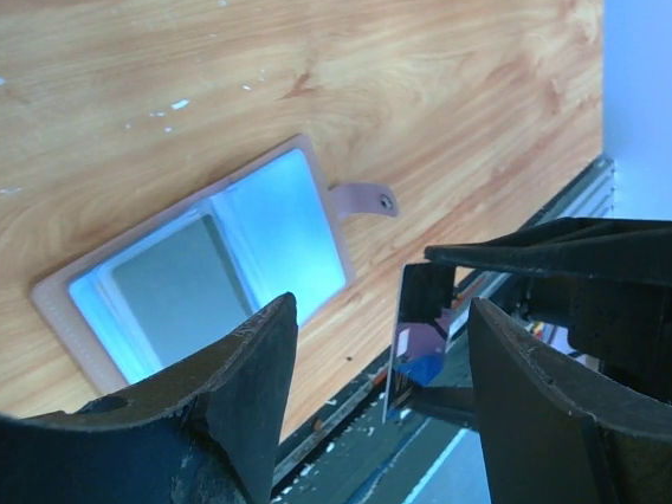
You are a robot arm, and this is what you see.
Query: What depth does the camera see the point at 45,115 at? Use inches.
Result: 8.2
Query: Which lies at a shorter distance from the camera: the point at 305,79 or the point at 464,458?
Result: point at 305,79
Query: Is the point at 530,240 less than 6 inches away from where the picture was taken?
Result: No.
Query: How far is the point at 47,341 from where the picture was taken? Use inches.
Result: 8.8
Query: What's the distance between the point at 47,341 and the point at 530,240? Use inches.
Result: 8.2
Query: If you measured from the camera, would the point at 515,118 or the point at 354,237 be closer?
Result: point at 354,237
